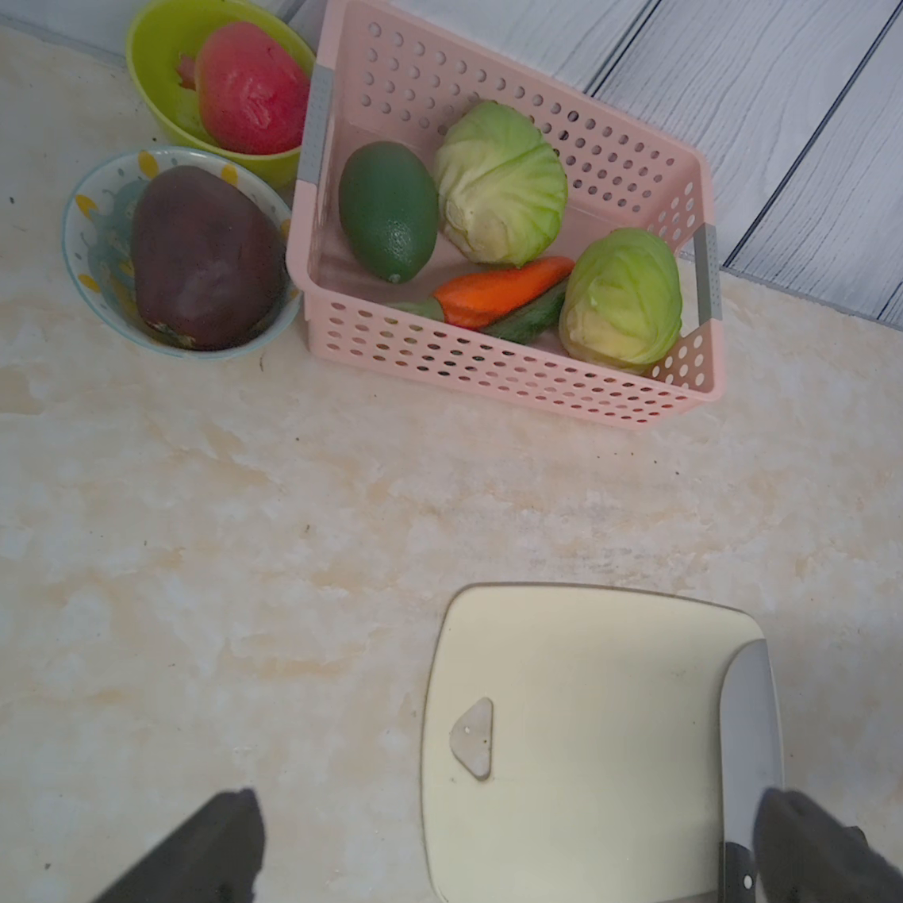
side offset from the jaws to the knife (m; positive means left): -0.211
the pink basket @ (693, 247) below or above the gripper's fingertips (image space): above
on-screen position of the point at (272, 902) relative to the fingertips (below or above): below
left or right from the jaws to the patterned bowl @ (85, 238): left
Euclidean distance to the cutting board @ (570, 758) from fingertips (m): 0.297
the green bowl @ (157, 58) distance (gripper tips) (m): 0.435
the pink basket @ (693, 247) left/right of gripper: right
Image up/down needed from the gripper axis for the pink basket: up
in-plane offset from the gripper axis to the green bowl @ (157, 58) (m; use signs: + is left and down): 0.204, -0.163
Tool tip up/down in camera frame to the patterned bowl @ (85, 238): up
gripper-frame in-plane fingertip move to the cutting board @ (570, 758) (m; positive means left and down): -0.059, 0.227
